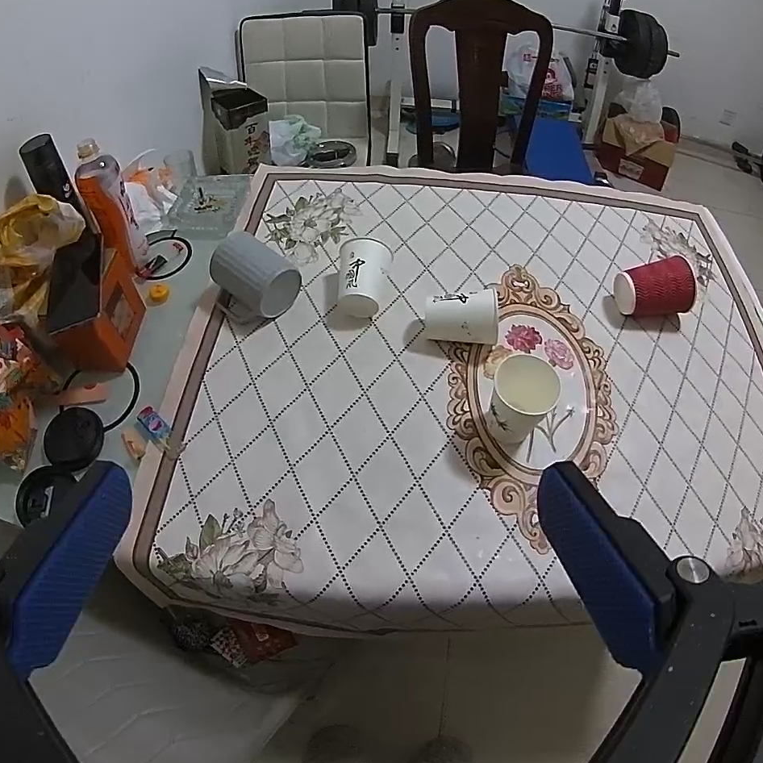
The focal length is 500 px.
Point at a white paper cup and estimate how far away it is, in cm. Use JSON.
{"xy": [527, 385], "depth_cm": 48.2}
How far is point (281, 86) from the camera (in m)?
1.490
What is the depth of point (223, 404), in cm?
59.0
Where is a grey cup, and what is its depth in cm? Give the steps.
Location: (262, 280)
Edges: (217, 247), (288, 307)
Span in the image = sqrt((288 - 217)**2 + (307 - 247)**2) = 93 px
Physical span ~ 12.7 cm
Distance from the camera = focal length * physical span / span in the image = 500 * 12.7 / 93 = 68.3 cm
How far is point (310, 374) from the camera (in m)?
0.612
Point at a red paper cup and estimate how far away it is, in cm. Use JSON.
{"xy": [660, 287], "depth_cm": 58.5}
